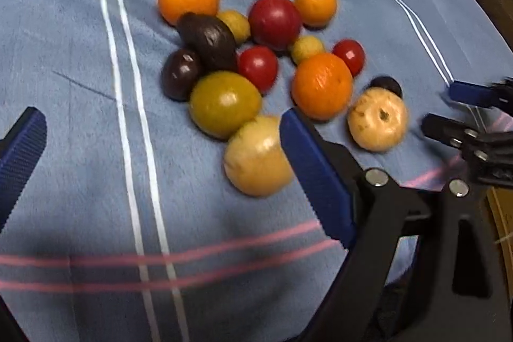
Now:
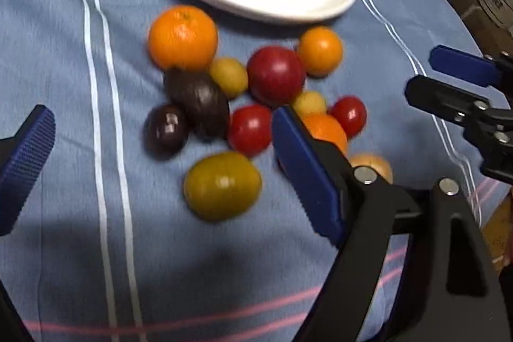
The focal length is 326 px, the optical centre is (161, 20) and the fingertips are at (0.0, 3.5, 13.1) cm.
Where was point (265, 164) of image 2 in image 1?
[274, 106]
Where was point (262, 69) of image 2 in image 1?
[261, 15]
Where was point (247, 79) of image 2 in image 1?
[249, 27]
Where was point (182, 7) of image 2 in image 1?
out of view
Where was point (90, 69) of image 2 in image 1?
[108, 29]
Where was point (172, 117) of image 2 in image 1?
[186, 58]
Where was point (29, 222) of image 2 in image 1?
[59, 164]
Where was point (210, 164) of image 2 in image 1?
[216, 80]
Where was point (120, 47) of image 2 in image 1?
[133, 10]
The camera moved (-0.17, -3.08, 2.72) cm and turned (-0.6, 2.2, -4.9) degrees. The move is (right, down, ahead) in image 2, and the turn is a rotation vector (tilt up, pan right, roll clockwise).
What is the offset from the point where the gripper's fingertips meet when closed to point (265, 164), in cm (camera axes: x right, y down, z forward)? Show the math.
Match in image 1: (274, 106)
Lens distortion: too large to triangulate
Depth ~ 17.9 cm
Right of the camera ~ 6.4 cm
Down from the camera ~ 8.8 cm
Offset = (right, down, depth) - fingertips = (6.4, 8.8, 17.9) - (0.0, 3.5, 13.1) = (6.4, 5.3, 4.8) cm
Would the fingertips close on that exact spot? no
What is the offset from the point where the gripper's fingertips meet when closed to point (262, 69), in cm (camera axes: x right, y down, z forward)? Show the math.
Match in image 1: (261, 15)
Lens distortion: small
Without the rotation = (261, 15) rotated by (0.6, -2.2, 4.9) degrees = (248, 20)
Disparity in y = 20 - 69 = -49 px
Pixels from centre = 20 - 20 = 0 px
Depth = (focal length * move down - pixels from centre * move ahead) / disparity = (326 * (-3.08) - 0 * 2.72) / (-49) = (-1004.08 - 0) / (-49) = -1004.08 / (-49) = 20.5 cm
Right of the camera ~ 6.6 cm
Down from the camera ~ 3.1 cm
Offset = (right, down, depth) - fingertips = (6.6, 3.1, 20.5) - (0.0, 3.5, 13.1) = (6.6, -0.4, 7.4) cm
Would the fingertips close on that exact spot? no
